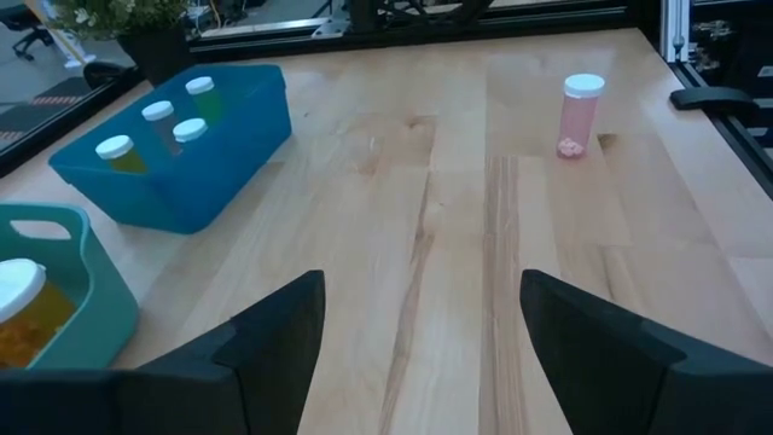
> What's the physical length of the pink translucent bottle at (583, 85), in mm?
Approx. 67 mm.
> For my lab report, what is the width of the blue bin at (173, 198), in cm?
Approx. 19.0 cm.
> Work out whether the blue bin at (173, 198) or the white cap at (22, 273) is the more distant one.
The blue bin.
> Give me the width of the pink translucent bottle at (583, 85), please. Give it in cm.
Approx. 2.2 cm.
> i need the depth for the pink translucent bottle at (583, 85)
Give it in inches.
Approx. 11.0 in.
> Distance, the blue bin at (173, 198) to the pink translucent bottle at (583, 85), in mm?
Approx. 311 mm.
